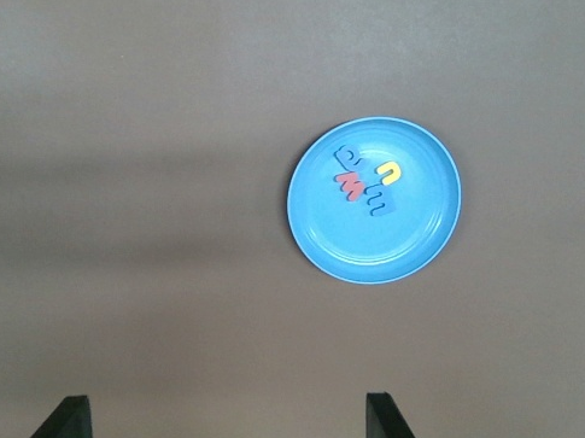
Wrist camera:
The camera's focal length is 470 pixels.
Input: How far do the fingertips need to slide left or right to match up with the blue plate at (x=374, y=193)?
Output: Right: 14.8 centimetres.
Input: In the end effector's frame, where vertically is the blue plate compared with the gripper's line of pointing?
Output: Up: 5.9 centimetres.
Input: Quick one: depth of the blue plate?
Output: 54.9 centimetres.
